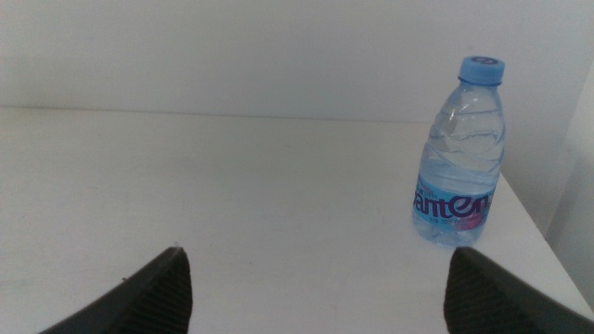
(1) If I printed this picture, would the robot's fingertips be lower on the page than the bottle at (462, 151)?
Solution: yes
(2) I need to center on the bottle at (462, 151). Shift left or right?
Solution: right
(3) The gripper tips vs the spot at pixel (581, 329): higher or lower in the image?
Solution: higher
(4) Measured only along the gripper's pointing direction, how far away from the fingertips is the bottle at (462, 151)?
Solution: 231 millimeters
